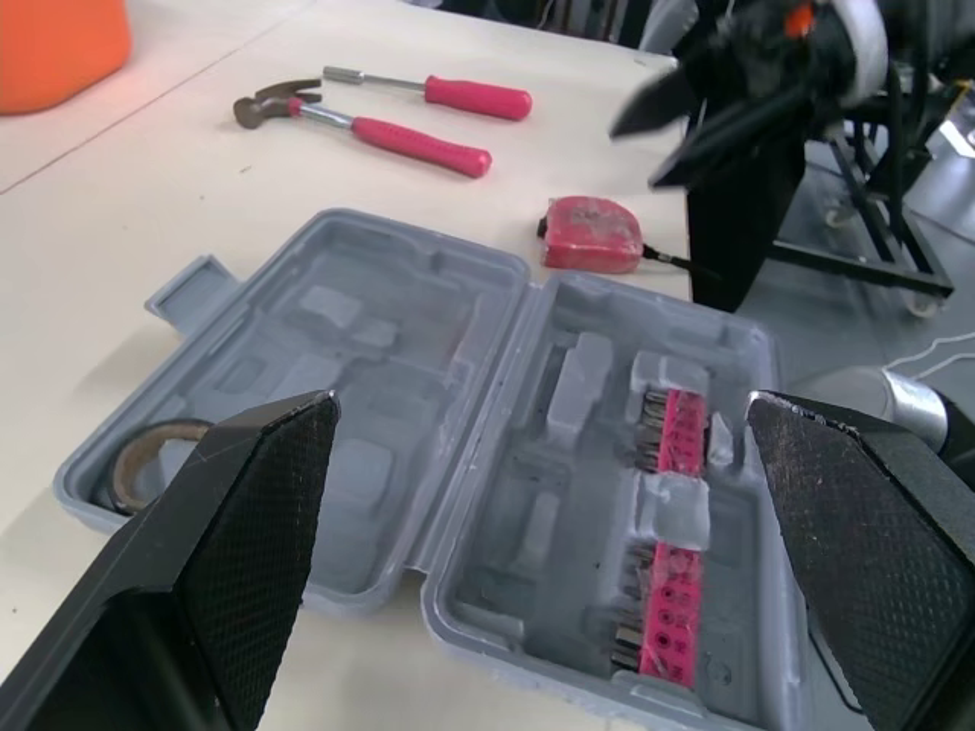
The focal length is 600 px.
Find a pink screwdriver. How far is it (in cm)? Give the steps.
Pixel: (476, 98)
Edge pixels: (325, 68), (530, 107)
Size in pixels = sqrt((530 - 325)**2 + (107 - 68)**2) = 209 px
Actual size ~ 17.0 cm
Depth = focal length * actual size / size in pixels = 600 * 17.0 / 209 = 48.8 cm
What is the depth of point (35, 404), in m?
0.227
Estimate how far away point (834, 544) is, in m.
0.077
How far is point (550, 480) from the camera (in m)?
0.232
